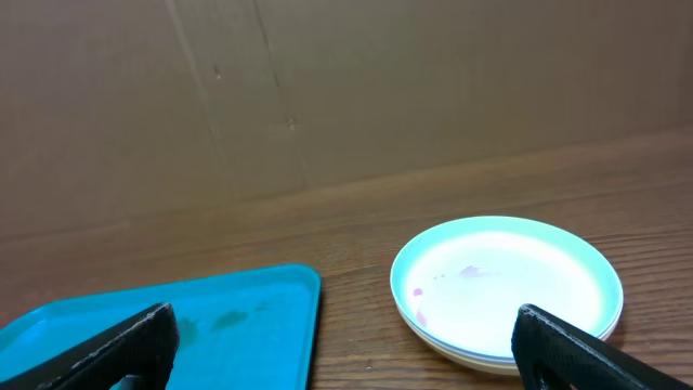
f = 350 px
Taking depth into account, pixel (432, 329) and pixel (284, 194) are 42.1 cm apart.
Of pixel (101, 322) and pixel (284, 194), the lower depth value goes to pixel (101, 322).
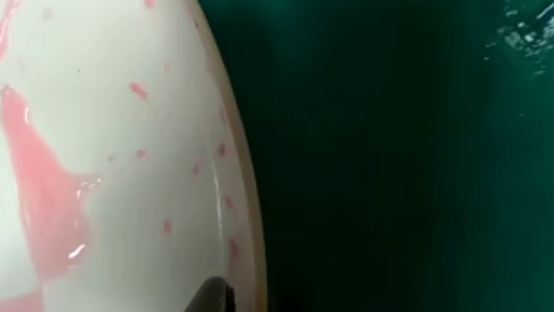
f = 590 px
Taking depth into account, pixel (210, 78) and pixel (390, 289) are 4.6 cm apart.
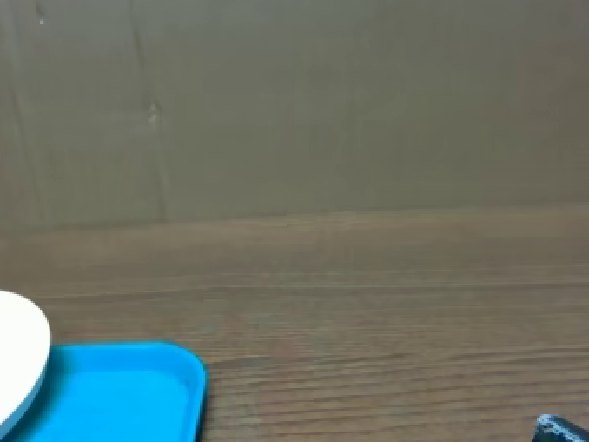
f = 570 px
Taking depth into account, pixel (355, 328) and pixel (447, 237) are 17.5 cm apart.
